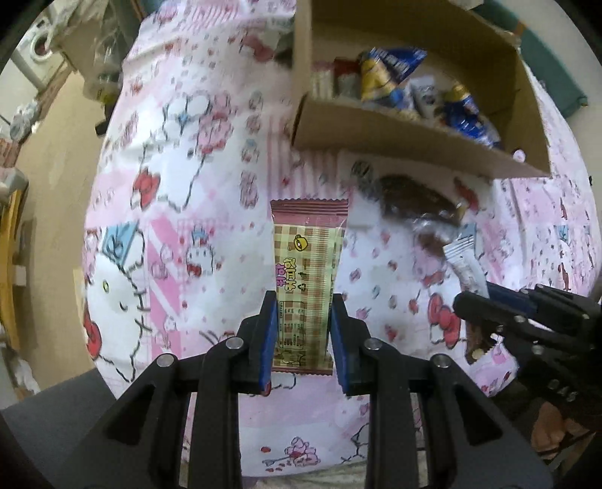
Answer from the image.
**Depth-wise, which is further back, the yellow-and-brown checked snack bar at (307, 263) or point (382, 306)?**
point (382, 306)

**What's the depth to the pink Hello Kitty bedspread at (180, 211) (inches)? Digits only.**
6.4

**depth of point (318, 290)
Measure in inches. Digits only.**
4.2

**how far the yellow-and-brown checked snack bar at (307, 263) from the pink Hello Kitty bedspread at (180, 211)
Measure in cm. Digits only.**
11.8

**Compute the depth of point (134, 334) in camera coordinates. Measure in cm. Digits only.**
14.0

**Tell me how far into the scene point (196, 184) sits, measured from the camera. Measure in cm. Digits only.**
16.9

